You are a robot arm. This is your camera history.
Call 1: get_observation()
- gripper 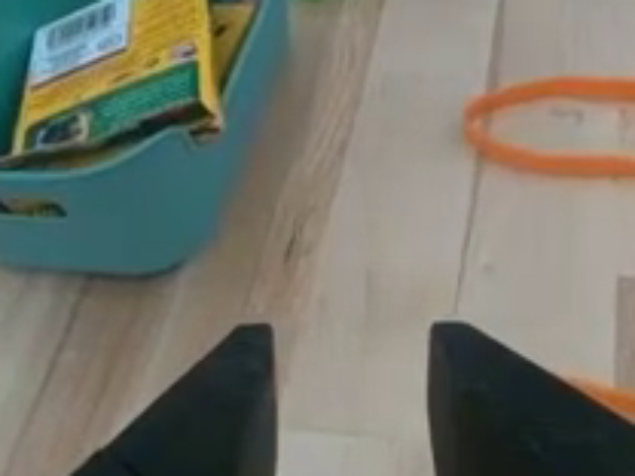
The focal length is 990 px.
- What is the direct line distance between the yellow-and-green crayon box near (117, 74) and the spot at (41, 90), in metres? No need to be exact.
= 0.03
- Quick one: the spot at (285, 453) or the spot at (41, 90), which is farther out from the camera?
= spot at (41, 90)
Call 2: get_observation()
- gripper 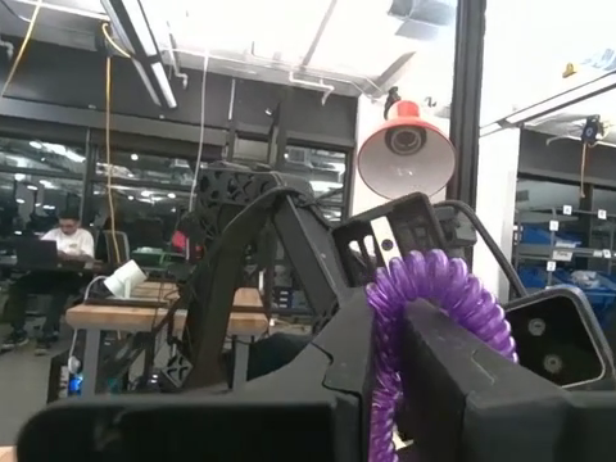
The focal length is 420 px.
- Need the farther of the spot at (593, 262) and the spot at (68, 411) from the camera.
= spot at (593, 262)
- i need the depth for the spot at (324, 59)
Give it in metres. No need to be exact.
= 3.88
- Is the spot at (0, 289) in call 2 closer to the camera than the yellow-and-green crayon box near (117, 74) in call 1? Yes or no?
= No.
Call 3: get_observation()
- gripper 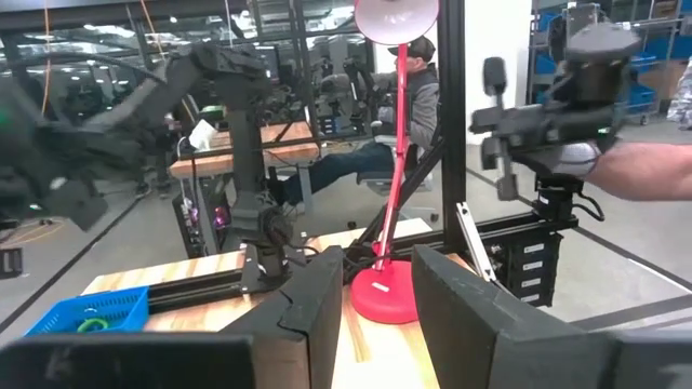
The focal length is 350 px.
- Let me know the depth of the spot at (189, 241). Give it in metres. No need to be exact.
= 2.48
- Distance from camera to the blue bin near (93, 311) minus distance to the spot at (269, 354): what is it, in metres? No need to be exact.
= 0.57
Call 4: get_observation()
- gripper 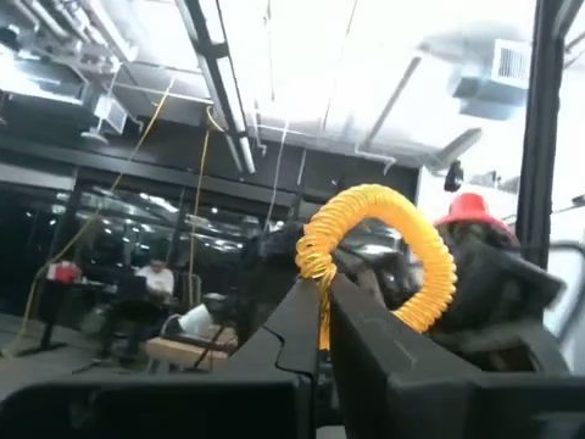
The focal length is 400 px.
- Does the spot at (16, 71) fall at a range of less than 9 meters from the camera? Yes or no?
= Yes.
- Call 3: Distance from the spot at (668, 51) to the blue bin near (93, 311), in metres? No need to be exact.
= 5.68
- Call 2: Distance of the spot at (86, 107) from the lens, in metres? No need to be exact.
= 4.25
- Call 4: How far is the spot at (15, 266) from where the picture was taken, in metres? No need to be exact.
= 4.54
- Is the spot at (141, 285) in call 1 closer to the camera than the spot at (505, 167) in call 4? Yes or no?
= Yes.
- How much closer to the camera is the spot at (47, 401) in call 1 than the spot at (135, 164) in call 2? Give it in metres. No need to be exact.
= 4.00
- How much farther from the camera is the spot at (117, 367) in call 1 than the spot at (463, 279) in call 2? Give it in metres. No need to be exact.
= 0.21
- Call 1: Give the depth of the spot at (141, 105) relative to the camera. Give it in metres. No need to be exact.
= 0.30
